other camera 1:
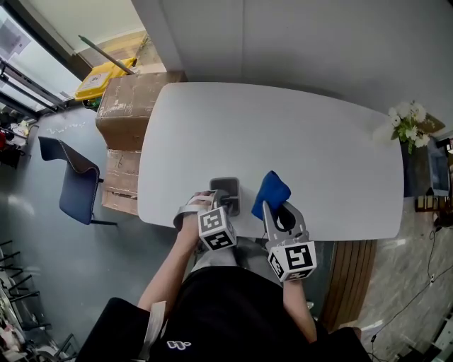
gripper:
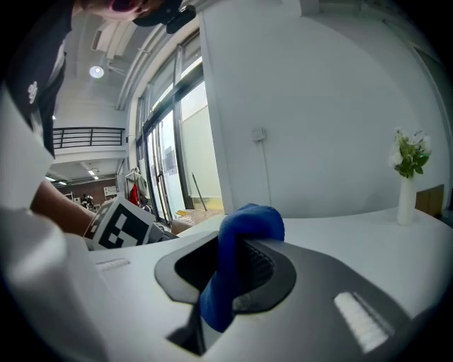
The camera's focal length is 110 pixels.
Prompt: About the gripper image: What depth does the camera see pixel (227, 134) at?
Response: Roughly 75cm.

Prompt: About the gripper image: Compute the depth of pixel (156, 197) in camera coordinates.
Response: Roughly 219cm.

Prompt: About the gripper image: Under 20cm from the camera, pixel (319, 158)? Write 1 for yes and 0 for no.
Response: 0

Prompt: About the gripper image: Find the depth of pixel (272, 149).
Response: Roughly 60cm.

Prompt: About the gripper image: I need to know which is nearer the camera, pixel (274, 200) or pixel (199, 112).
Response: Pixel (274, 200).

